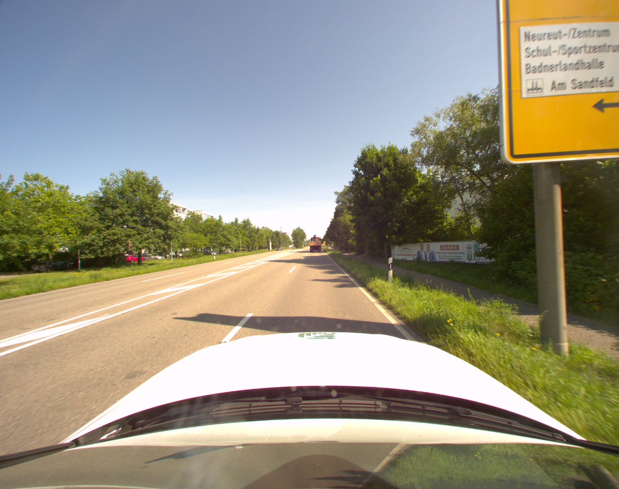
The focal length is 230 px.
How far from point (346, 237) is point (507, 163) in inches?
1576

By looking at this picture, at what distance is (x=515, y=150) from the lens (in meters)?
2.93

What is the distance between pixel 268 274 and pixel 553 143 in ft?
36.6

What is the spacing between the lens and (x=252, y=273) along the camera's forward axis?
12994 millimetres

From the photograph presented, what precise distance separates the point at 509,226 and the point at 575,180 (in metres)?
2.27

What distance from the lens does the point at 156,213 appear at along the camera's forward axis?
2991 cm

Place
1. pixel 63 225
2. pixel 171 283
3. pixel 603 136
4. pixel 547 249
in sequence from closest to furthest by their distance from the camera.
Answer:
1. pixel 603 136
2. pixel 547 249
3. pixel 171 283
4. pixel 63 225

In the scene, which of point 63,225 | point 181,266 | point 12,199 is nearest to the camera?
point 12,199

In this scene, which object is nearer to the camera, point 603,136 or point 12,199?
point 603,136

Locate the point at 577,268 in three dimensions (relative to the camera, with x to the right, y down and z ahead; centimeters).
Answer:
(582, 51, 496)

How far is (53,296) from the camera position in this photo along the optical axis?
30.9ft

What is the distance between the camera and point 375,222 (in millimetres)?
19779

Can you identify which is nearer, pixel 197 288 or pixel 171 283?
pixel 197 288

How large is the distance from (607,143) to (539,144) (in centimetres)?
83

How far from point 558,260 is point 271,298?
24.5 ft

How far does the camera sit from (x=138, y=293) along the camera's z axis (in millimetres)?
8190

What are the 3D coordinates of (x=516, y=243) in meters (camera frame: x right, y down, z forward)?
(6.53, -0.04, 7.24)

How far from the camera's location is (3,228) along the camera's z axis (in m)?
15.2

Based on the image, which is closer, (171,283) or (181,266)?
(171,283)

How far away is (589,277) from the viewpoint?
4980 millimetres

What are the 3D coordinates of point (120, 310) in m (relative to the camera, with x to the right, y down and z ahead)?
(-4.74, 1.64, 5.95)

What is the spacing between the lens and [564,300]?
538 centimetres

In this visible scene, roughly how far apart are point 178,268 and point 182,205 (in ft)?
199
